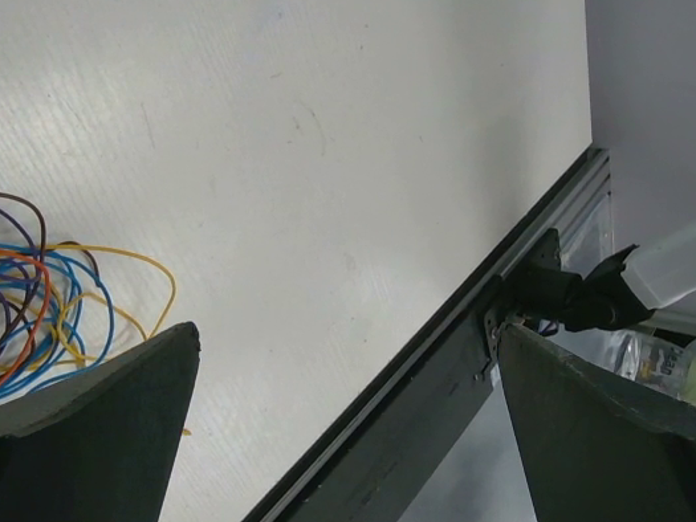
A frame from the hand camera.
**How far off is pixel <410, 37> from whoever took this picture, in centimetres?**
About 42.8 centimetres from the camera.

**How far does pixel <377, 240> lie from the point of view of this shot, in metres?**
Looks like 0.437 metres.

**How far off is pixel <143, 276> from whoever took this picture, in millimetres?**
It's about 295 millimetres away.

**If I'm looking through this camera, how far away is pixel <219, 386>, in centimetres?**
34.4 centimetres from the camera.

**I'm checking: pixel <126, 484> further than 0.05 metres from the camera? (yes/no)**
yes

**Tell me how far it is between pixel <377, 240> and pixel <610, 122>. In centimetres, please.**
About 52.8 centimetres.

